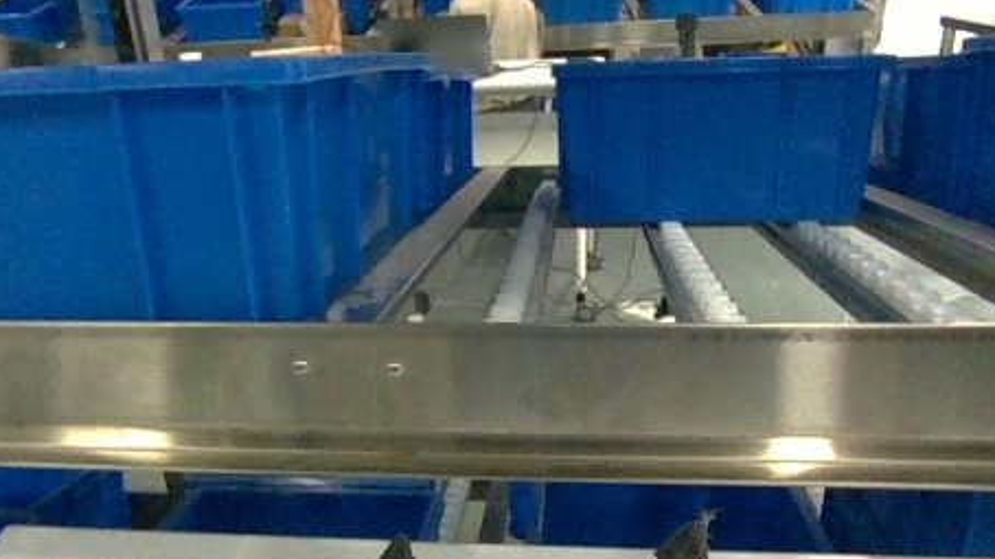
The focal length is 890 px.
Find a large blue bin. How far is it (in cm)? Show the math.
Location: (770, 147)
Edges: (561, 143), (870, 137)
Span in the image = sqrt((870 - 561)^2 + (143 - 137)^2) = 309 px
Real span: about 31.2 cm
Distance from the camera = focal length * real span / span in the image = 890 * 31.2 / 309 = 89.9 cm
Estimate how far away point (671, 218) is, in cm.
94.5
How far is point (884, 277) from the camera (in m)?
0.698
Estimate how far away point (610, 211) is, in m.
0.950
